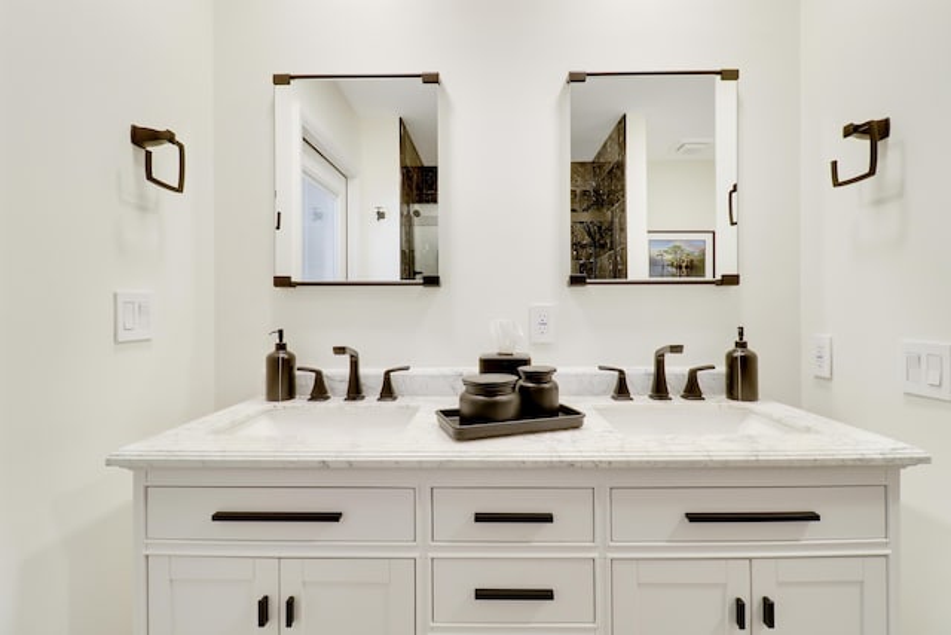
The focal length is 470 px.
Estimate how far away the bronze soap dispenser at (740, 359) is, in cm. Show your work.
Endpoints: (741, 325), (742, 401)
True size ≈ 23.4 cm
Apparent size = √((742 - 741)² + (401 - 325)²) = 76 px
Distance = focal length · true size / apparent size = 470 · 23.4 / 76 = 144.7 cm
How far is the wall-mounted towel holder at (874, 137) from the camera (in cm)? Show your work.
Endpoints: (889, 118), (833, 187)
True size ≈ 22.8 cm
Apparent size = √((889 - 833)² + (187 - 118)²) = 89 px
Distance = focal length · true size / apparent size = 470 · 22.8 / 89 = 120.4 cm
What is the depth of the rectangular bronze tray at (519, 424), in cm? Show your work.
Endpoints: (438, 425), (583, 419)
True size ≈ 34.4 cm
Apparent size = √((583 - 438)² + (425 - 419)²) = 145 px
Distance = focal length · true size / apparent size = 470 · 34.4 / 145 = 111.5 cm
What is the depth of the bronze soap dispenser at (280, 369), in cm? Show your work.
Endpoints: (280, 328), (280, 401)
True size ≈ 23.1 cm
Apparent size = 401 - 328 = 73 px
Distance = focal length · true size / apparent size = 470 · 23.1 / 73 = 148.7 cm
